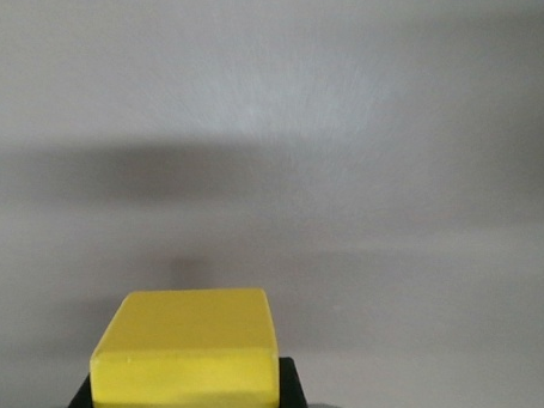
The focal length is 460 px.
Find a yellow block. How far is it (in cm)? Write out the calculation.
Position in the image: (183, 365)
Opposite edges: (92, 392), (277, 392)
Size in the image = 277 - 92 = 185 px
Real size ≈ 5.1 cm
Distance = focal length * real size / size in the image = 460 * 5.1 / 185 = 12.7 cm
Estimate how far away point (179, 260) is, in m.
0.235
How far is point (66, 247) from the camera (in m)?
0.234
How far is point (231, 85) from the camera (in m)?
0.222
